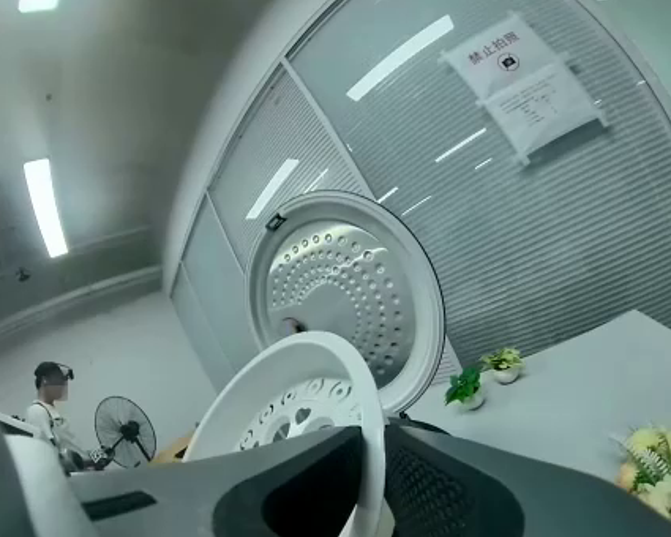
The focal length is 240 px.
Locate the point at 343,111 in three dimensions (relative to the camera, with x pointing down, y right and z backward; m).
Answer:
(-0.673, 0.017, -0.955)

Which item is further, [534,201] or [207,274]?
[207,274]

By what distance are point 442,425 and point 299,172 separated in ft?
3.85

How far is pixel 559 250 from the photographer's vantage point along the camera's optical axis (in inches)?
22.37

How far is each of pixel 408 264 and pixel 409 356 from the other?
3.65 inches

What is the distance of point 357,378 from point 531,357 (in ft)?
1.95

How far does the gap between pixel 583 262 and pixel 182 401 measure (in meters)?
3.81

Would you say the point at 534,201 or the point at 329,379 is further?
the point at 534,201

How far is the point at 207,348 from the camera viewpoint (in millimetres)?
2527

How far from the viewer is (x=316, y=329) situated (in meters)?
0.29

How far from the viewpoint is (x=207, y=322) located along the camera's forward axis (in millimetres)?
2321

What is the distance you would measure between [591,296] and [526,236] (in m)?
0.30

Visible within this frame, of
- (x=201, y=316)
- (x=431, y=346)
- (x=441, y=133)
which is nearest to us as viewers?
(x=431, y=346)

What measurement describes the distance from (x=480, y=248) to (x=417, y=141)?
44.7 centimetres

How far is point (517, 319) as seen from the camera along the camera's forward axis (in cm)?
67.7

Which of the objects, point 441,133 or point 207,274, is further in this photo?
point 207,274

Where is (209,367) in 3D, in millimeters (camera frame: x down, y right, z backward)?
(1175, -1621, -2694)

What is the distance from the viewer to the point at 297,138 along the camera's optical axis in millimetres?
1131

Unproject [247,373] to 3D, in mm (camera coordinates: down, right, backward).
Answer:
(90, -80, -194)

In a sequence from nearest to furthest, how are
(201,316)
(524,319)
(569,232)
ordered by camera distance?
(569,232), (524,319), (201,316)

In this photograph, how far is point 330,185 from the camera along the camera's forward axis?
1.06 m

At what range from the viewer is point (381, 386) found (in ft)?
0.79

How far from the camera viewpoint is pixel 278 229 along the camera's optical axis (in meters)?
0.29
